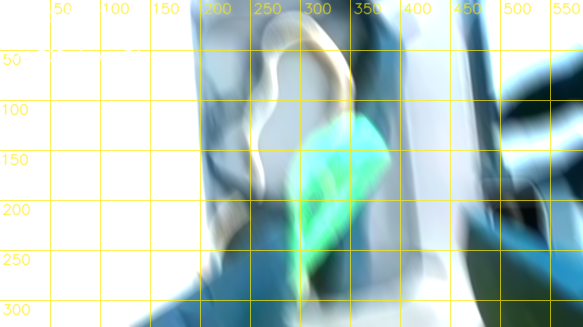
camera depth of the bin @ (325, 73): 257 millimetres
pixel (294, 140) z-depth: 252 millimetres
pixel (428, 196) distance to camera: 269 millimetres
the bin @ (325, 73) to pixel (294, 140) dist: 42 millimetres
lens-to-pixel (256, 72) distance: 247 millimetres
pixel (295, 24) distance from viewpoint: 240 millimetres
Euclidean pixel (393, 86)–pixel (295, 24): 61 millimetres
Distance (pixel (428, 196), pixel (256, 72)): 124 millimetres
